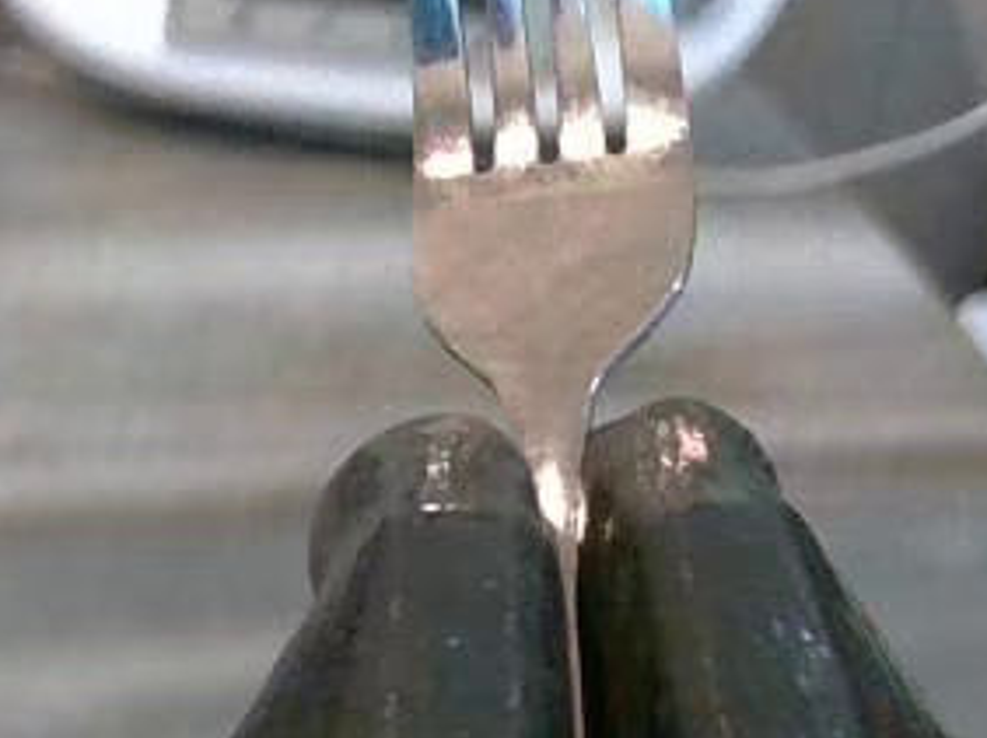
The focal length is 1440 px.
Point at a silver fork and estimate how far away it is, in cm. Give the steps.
Location: (551, 222)
Opposite edges: (419, 154), (688, 147)
Size in the image = √((688 - 419)² + (154 - 147)²) = 269 px
True size ≈ 2.3 cm
Distance = focal length · true size / size in the image = 1440 · 2.3 / 269 = 12.3 cm
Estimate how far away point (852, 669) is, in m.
0.067
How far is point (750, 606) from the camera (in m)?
0.070
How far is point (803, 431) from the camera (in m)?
0.336
